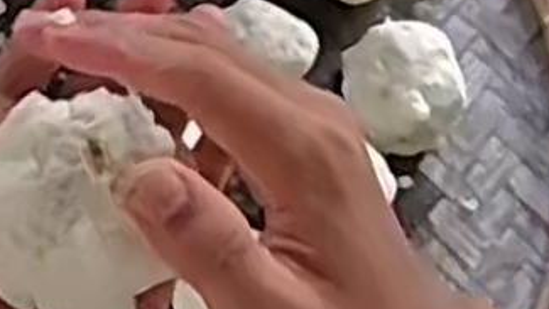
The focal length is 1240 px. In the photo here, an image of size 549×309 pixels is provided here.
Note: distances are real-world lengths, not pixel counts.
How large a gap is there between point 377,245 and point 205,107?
65 millimetres

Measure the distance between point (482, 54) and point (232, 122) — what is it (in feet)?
1.939

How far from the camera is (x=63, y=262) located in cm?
36.4

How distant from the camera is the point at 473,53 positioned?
0.916m

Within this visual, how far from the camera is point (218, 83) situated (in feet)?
1.143

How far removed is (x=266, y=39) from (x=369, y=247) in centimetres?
48.0

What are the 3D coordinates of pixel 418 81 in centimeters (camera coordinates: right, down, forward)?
(9.5, -4.8, 83.1)

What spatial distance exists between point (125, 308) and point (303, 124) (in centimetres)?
8.4

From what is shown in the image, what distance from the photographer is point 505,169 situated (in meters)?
0.882

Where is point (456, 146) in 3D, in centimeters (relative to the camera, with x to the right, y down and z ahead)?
(12.7, -0.6, 87.9)

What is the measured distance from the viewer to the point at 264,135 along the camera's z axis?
35.3 cm

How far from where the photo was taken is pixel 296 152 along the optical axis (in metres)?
0.353

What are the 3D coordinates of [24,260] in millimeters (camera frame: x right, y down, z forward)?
(-74, 31, 365)

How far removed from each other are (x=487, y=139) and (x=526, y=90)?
54 millimetres

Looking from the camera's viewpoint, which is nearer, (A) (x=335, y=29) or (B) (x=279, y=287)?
(B) (x=279, y=287)

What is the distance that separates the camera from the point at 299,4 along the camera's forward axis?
893 millimetres

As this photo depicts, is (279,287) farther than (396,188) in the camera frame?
No

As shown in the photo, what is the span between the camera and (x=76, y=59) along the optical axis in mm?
350

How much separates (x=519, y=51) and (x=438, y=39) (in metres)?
0.098

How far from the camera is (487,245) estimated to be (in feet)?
2.804

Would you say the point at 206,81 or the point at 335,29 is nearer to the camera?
the point at 206,81
